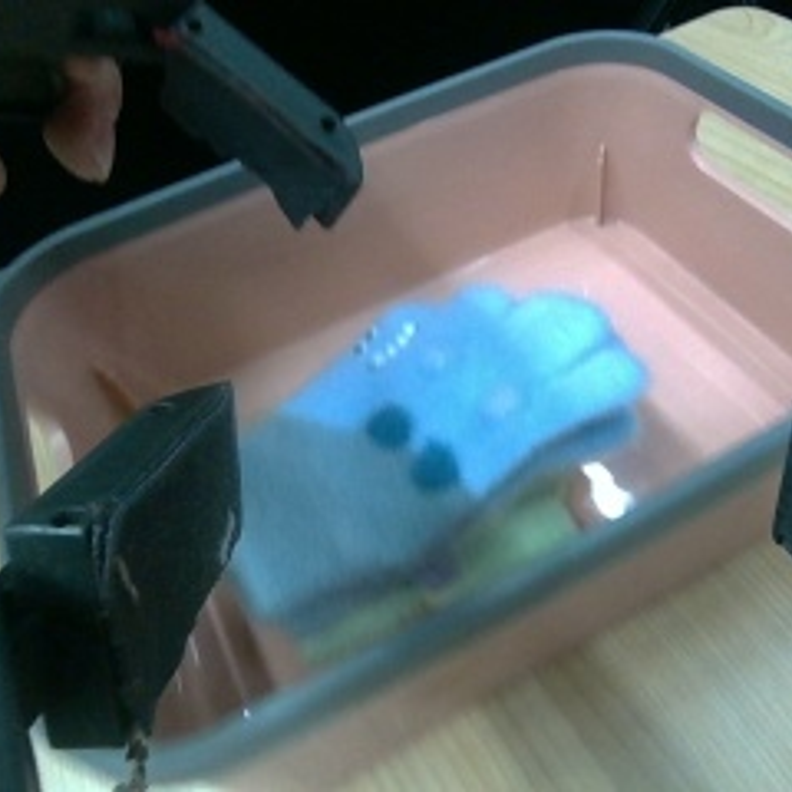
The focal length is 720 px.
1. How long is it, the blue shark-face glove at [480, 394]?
12.3 cm
